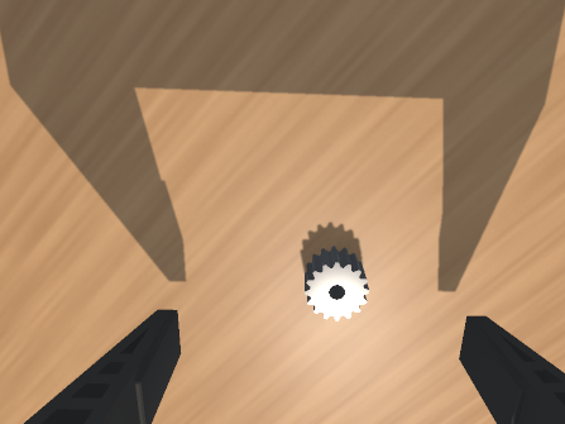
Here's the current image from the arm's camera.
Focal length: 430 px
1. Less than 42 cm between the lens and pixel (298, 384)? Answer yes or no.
Yes.
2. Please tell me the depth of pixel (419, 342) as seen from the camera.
16.4 cm.
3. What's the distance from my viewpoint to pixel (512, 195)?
14.7 cm.
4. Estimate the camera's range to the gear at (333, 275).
14.2 cm.
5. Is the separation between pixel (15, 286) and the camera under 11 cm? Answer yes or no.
No.
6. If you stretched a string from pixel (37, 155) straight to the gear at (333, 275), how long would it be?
10.8 cm.
